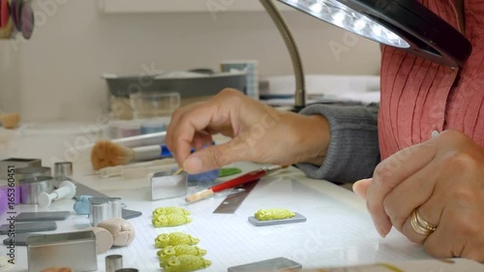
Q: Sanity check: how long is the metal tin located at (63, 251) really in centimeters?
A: about 5.0 centimeters
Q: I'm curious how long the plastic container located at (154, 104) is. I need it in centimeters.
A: about 7.0 centimeters
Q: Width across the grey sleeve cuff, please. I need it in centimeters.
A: about 8.4 centimeters
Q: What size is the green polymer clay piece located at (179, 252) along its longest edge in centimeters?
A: about 3.8 centimeters
